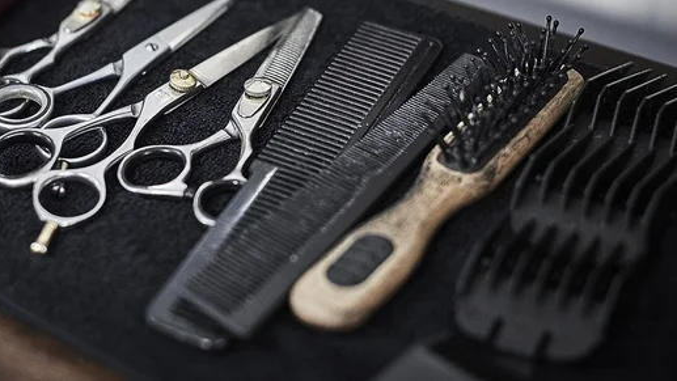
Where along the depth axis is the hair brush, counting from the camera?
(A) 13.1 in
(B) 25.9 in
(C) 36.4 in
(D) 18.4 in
(B)

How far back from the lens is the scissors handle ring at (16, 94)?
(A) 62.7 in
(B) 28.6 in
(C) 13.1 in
(B)

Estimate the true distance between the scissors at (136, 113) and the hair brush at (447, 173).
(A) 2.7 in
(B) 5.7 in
(B)

